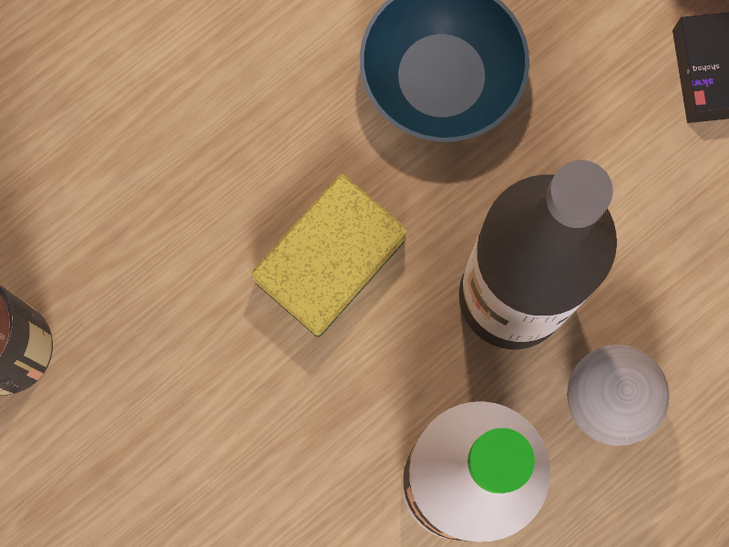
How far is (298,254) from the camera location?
0.932m

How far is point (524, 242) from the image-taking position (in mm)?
740

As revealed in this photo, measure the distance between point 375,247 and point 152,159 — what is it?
0.578ft

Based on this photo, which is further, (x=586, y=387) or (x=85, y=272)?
(x=85, y=272)

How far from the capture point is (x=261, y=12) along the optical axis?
3.282 ft

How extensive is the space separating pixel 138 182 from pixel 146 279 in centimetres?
7.0

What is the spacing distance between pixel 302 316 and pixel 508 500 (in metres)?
0.259

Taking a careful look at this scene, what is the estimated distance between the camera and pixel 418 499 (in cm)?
75.2

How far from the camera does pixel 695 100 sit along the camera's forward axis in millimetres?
960

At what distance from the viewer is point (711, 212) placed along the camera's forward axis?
974 mm

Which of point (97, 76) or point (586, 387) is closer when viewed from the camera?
point (586, 387)

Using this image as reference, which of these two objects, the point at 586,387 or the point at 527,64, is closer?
the point at 586,387

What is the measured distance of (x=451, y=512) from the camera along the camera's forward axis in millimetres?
731

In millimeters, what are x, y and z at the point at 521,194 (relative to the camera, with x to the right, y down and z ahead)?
(86, -43, 759)

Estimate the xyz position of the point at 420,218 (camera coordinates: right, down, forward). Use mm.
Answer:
(39, -39, 973)

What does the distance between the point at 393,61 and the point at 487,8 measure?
76 millimetres

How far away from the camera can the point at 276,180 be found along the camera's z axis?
0.977 metres
